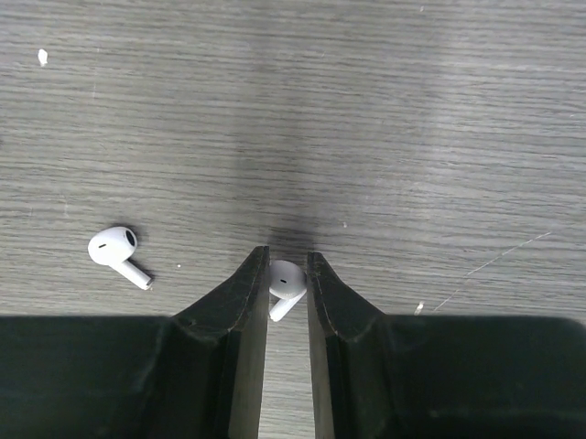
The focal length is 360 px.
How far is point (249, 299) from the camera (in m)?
0.09
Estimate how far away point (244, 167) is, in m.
0.14
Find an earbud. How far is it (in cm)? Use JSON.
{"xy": [111, 249], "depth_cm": 14.6}
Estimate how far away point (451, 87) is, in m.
0.13
